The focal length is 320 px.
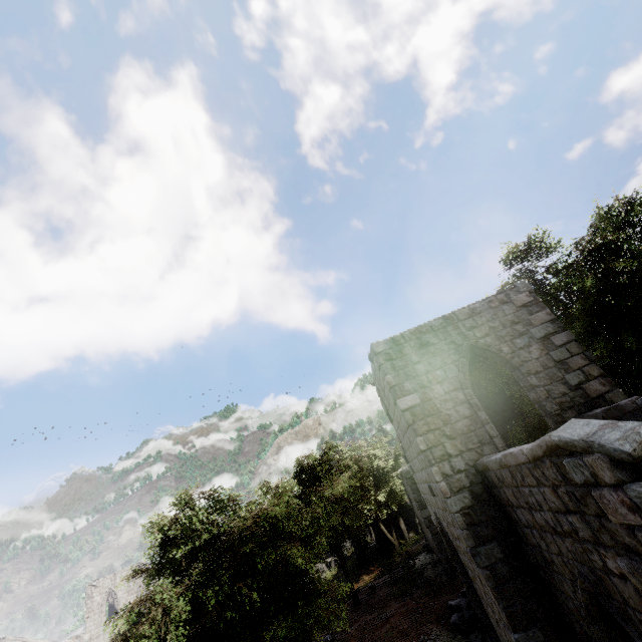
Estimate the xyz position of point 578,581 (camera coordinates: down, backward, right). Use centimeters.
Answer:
(460, -567, 455)

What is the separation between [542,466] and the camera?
5.50 meters

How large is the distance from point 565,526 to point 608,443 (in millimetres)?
2857

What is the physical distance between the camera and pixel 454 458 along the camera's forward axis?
9.22 m

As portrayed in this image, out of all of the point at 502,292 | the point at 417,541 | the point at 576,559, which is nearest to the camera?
the point at 576,559

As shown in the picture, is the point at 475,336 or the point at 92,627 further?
the point at 92,627

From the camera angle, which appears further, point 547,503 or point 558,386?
point 558,386

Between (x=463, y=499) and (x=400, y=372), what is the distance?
3871 millimetres

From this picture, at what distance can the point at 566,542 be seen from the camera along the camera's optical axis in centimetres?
572

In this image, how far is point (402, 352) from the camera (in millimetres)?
10953

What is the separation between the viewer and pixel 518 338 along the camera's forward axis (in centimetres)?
1053

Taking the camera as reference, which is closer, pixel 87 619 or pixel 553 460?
pixel 553 460

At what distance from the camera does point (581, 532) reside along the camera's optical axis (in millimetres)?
5125

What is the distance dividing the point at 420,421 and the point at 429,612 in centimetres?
1058

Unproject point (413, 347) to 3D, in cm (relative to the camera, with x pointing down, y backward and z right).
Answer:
(91, -1097, 317)

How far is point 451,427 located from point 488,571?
3.43 m

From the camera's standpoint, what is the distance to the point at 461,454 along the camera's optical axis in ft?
30.3

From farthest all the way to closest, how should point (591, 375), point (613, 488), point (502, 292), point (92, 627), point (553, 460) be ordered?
point (92, 627), point (502, 292), point (591, 375), point (553, 460), point (613, 488)

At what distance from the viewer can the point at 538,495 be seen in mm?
6047

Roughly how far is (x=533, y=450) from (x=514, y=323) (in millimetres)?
6381

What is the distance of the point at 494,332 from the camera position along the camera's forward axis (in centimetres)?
1076

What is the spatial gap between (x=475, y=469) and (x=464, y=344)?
379 cm

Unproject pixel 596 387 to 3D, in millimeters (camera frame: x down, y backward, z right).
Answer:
(1958, -9422, 8082)
